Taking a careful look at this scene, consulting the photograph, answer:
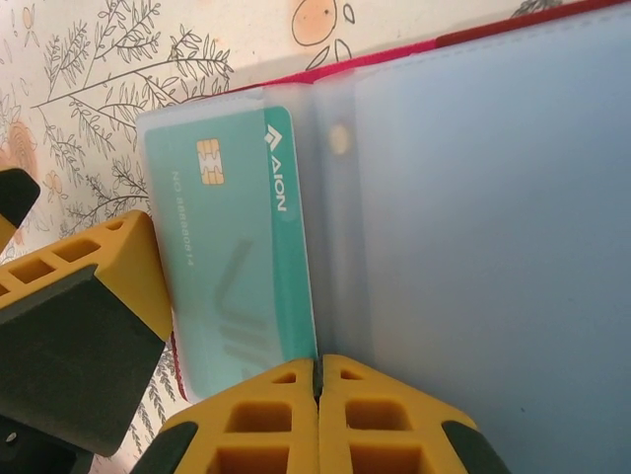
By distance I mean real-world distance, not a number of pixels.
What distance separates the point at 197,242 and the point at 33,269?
0.04 m

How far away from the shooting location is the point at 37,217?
22.2 cm

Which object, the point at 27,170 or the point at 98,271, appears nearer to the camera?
the point at 98,271

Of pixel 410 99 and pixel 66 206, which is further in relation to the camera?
pixel 66 206

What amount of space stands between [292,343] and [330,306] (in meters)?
0.01

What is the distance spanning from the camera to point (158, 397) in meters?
0.17

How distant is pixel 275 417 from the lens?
0.07 meters

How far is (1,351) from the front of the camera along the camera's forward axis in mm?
82

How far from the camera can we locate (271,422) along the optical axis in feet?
0.24

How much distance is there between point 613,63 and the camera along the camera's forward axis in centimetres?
5.7

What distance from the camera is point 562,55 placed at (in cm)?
6.1

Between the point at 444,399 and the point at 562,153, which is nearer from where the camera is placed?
the point at 562,153

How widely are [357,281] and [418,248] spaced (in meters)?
0.02

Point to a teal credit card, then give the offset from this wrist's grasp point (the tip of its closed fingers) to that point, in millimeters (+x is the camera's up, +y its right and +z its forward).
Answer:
(232, 268), offset (26, -23, 10)

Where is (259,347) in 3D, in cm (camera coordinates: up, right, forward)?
(-3.0, -1.5, 10.5)

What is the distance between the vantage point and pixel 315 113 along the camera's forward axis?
0.293 ft

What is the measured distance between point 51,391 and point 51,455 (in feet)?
0.09

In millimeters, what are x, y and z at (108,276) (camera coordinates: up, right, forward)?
(-10, -53, 99)
